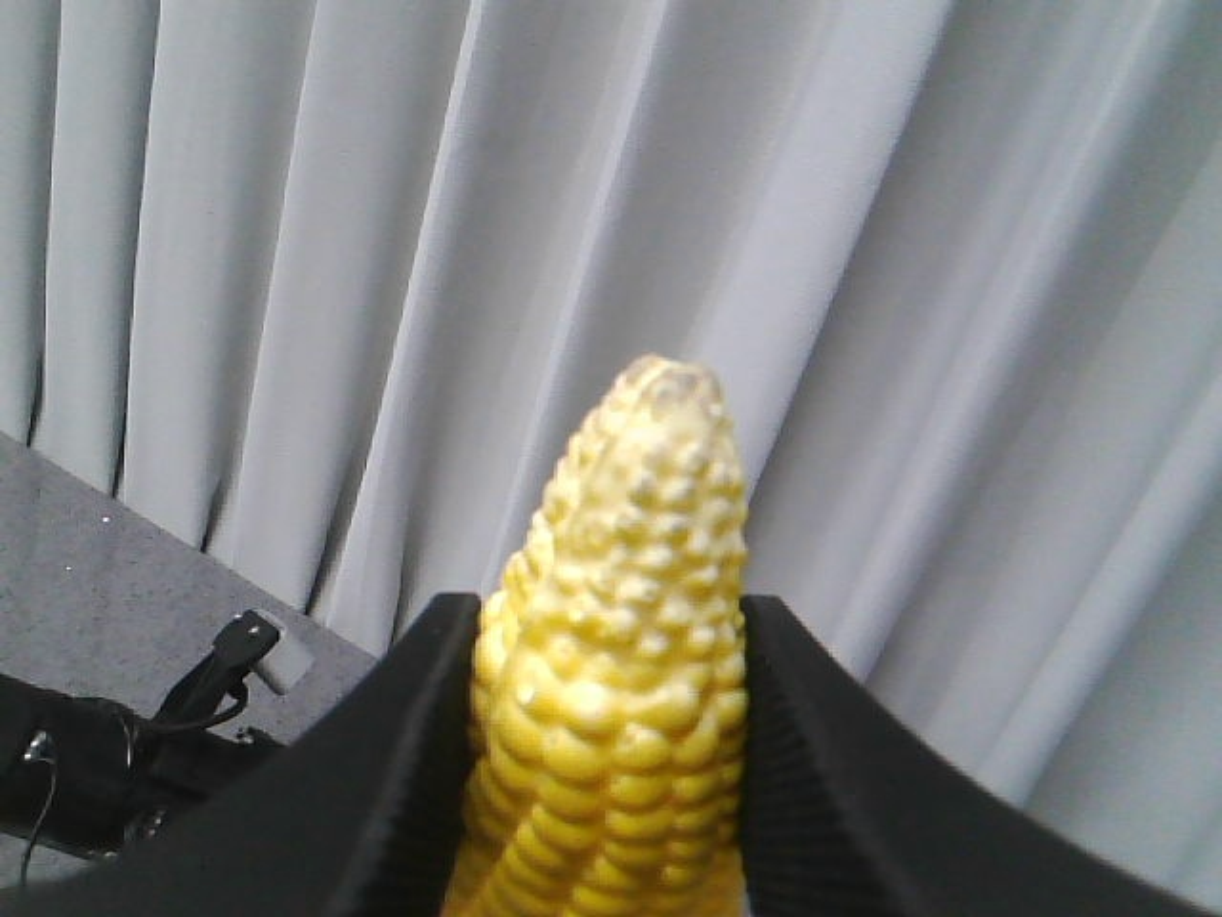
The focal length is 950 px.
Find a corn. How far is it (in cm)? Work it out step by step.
Pixel: (608, 698)
Opposite edges: (480, 635), (741, 641)
Size in the image = √((741 - 480)² + (641 - 635)²) = 261 px
Real size ≈ 2.8 cm
Distance from the camera = focal length · real size / size in the image = 950 · 2.8 / 261 = 10.2 cm
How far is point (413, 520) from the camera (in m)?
0.790
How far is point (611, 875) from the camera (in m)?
0.095
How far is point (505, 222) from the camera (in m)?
0.657
